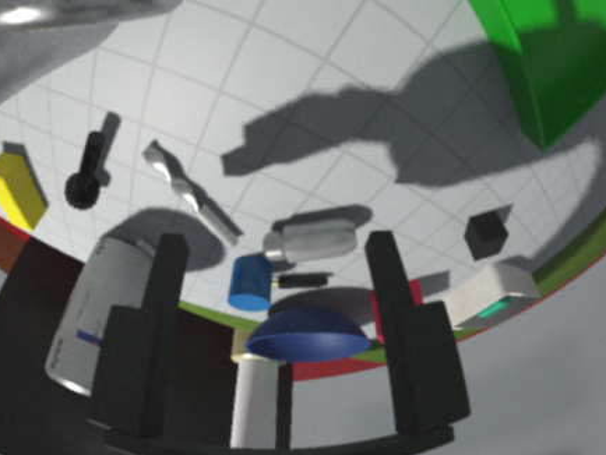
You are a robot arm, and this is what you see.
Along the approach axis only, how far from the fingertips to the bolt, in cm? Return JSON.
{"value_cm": 2.7}
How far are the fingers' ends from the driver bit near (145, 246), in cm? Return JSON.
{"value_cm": 11.6}
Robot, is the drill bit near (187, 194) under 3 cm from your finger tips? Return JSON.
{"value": false}
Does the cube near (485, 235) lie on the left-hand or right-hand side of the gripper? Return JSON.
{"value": "right"}
